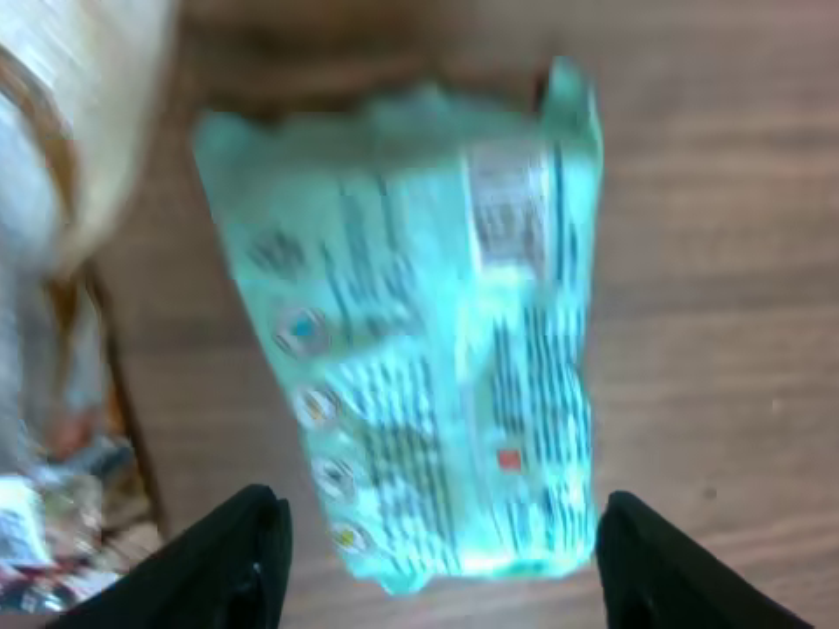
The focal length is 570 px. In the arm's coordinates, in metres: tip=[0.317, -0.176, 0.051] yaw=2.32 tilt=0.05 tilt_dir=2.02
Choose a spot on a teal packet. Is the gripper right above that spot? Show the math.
Teal packet: at (420, 339)
Going straight down, the gripper lands at: (428, 413)
Gap right in the image ≈ -0.001 m
Gap up in the image ≈ 0.018 m
Image right, in the arm's axes = (cos(yaw), sin(yaw)) = (cos(2.32), sin(2.32)) = (-0.681, 0.732)
Image up, in the arm's axes = (-sin(yaw), cos(yaw)) = (-0.732, -0.681)
Move = gap right × image right + gap up × image up = -0.001 × (-0.681, 0.732) + 0.018 × (-0.732, -0.681) = (-0.012, -0.013) m
Goal = tip + move = (0.317, -0.176) + (-0.012, -0.013) = (0.305, -0.189) m
Distance to move = √((-0.012)² + (-0.013)²) = 0.018 m
Lined up (within 0.02 m)? 0.018 < 0.02, so yes
